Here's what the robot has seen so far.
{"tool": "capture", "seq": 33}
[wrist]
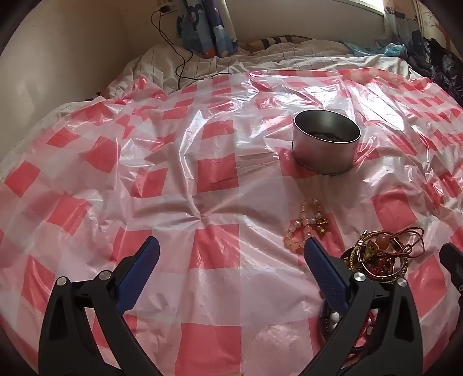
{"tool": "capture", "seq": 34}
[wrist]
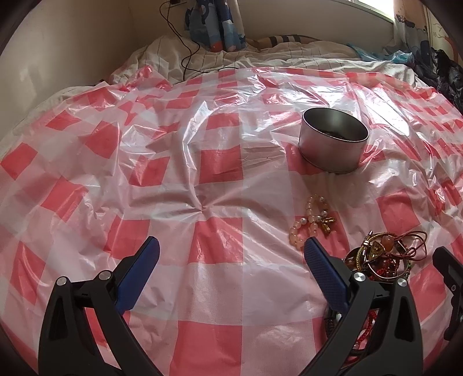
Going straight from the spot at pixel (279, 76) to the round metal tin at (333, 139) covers 40.2 centimeters.
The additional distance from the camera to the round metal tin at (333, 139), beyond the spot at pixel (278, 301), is 5.4 centimeters.
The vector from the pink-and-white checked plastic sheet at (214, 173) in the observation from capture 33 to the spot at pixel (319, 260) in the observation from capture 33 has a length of 18.4 centimeters.
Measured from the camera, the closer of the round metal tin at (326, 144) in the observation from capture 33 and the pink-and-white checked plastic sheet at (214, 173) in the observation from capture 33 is the round metal tin.
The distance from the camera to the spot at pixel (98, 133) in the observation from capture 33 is 23.8 centimeters.
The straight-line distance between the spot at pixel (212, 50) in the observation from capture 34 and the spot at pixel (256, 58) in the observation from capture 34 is 20.6 centimeters.
